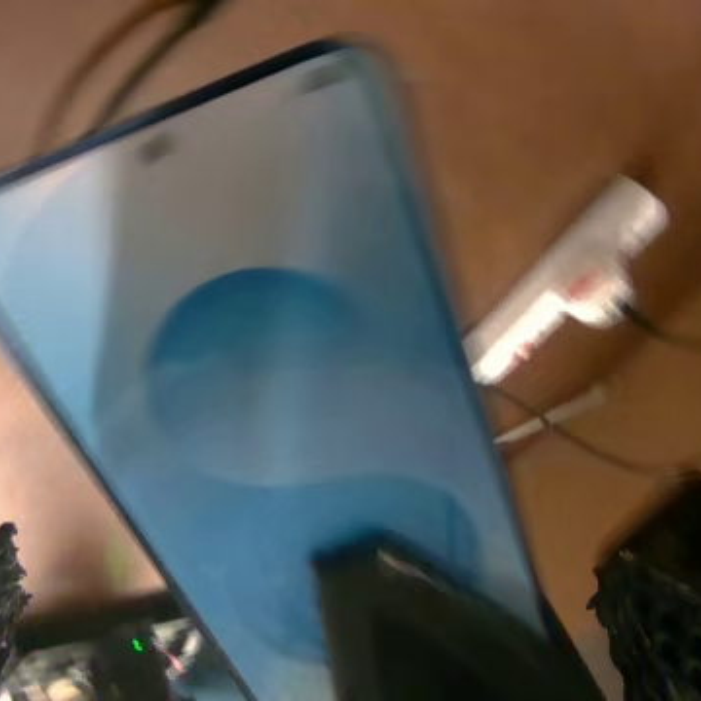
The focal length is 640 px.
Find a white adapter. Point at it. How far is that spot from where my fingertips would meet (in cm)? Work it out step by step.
Where the fingertips would meet: at (316, 575), depth: about 9.5 cm
White adapter: at (575, 285), depth: about 49.0 cm
Forward = object depth - fingertip depth = 49.0 - 9.5 = 39.5 cm
Right of the fingertips: about 19.7 cm
Down from the fingertips: about -8.5 cm
Total distance = sqrt(forward^2 + right^2 + down^2) = sqrt(39.5^2 + 19.7^2 + (-8.5)^2) = 45.0 cm
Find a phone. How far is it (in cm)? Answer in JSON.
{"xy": [193, 269], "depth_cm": 10.4}
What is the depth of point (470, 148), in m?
0.371
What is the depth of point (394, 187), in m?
0.103
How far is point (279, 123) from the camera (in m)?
0.096
